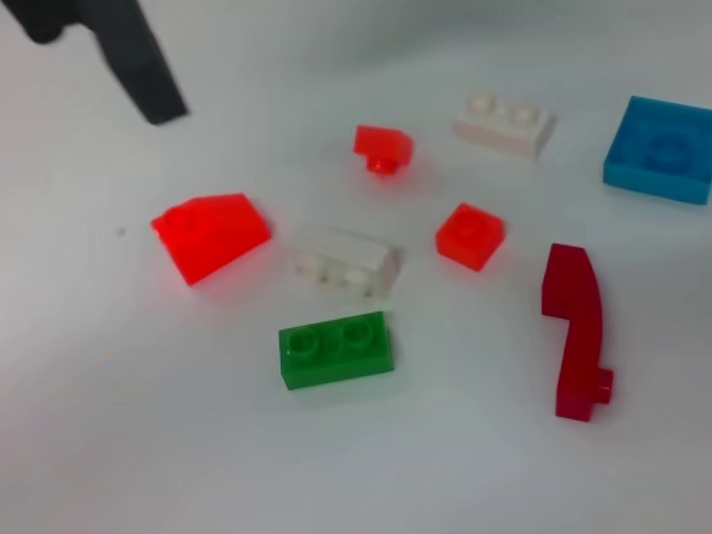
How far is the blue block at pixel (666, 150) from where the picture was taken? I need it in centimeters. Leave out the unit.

26.1

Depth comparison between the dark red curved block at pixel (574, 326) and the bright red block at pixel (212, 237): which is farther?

bright red block

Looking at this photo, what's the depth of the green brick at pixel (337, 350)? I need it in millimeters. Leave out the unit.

242

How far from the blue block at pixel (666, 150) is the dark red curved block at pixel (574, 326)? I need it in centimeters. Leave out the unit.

7.1

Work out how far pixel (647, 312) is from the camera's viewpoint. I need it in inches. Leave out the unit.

9.5

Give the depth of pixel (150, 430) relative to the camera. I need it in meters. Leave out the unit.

0.249

